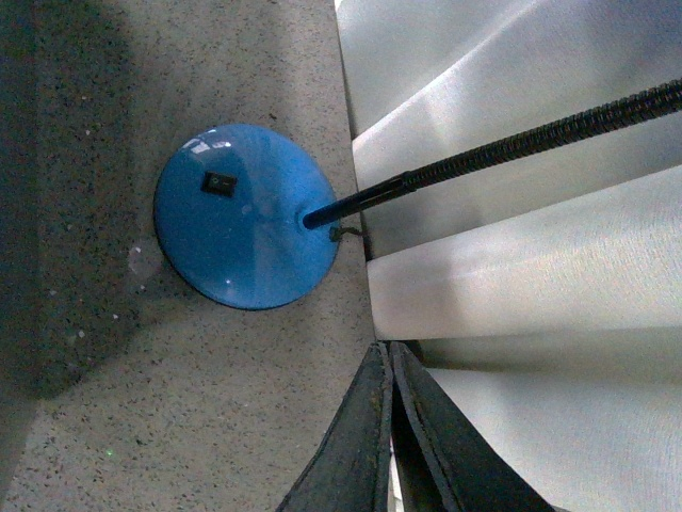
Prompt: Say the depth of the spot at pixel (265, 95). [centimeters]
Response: 35.3 centimeters.

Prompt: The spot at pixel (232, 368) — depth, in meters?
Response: 0.295 meters.

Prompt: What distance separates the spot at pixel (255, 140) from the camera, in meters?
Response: 0.318 meters.

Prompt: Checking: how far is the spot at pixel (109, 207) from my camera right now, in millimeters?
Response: 271 millimeters.

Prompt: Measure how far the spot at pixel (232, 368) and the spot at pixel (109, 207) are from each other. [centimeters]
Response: 13.4 centimeters.

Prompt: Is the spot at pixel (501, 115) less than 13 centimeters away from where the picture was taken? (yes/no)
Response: No.

